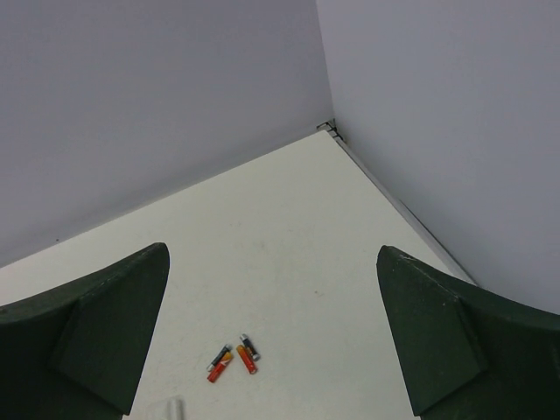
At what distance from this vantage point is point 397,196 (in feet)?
2.071

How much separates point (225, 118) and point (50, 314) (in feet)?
2.285

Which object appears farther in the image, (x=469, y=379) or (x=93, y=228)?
(x=93, y=228)

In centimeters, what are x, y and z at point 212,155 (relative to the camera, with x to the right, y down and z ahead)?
(-15.0, -12.1, 78.3)

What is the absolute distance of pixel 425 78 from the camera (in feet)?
1.342

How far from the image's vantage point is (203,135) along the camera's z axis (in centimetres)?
74.2

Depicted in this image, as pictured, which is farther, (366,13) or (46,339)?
(366,13)

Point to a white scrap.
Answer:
(175, 408)

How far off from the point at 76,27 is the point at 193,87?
8.16 inches

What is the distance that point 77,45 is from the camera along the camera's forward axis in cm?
55.5

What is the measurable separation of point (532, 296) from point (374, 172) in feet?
1.223

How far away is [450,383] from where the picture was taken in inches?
3.44

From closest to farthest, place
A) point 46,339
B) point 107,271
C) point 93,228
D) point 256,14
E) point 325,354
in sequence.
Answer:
point 46,339 → point 107,271 → point 325,354 → point 256,14 → point 93,228

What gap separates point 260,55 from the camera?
2.179 feet

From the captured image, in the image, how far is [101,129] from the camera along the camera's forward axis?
0.661 metres

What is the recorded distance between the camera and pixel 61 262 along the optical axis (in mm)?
698

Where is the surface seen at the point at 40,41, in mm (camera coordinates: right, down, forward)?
(-373, -263, 535)

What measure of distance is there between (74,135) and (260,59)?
0.385 metres
